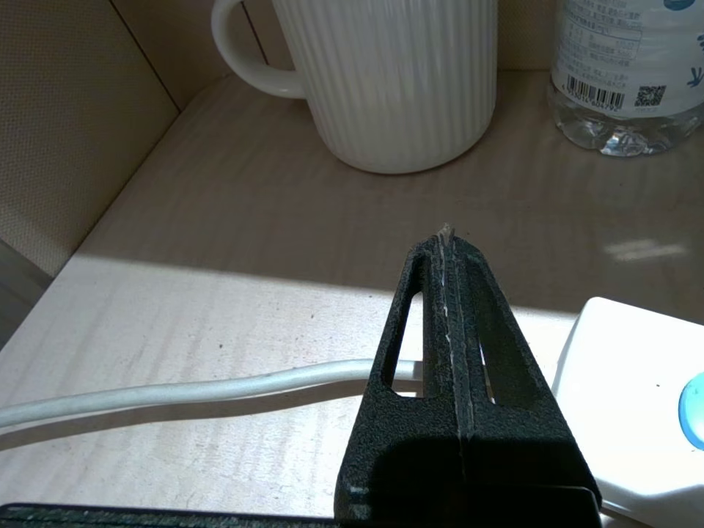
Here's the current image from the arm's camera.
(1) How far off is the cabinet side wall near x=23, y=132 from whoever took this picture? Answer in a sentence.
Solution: Its depth is about 11.0 inches.
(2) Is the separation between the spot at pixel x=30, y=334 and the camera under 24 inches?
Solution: Yes
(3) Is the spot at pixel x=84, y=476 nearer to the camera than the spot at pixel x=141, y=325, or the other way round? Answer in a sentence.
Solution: The spot at pixel x=84, y=476 is the nearer one.
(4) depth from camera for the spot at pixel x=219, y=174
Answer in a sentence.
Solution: I'd estimate 11.4 inches.
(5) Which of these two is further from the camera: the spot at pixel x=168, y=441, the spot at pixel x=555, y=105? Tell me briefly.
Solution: The spot at pixel x=555, y=105, by depth.
